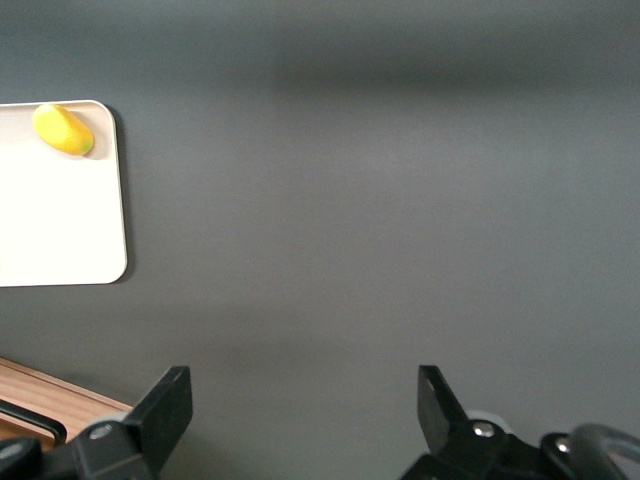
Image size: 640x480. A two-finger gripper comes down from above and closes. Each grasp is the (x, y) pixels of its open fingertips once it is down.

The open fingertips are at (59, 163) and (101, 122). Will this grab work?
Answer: Yes

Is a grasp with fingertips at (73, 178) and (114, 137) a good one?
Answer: No

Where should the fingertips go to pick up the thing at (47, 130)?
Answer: [[48, 148], [93, 118]]

